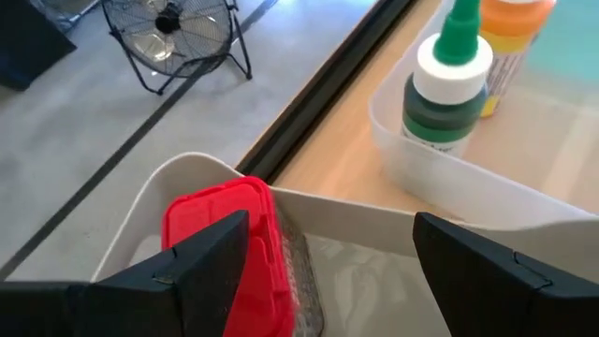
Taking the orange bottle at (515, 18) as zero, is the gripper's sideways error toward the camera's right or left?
Left
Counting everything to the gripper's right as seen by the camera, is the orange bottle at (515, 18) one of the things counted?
Yes
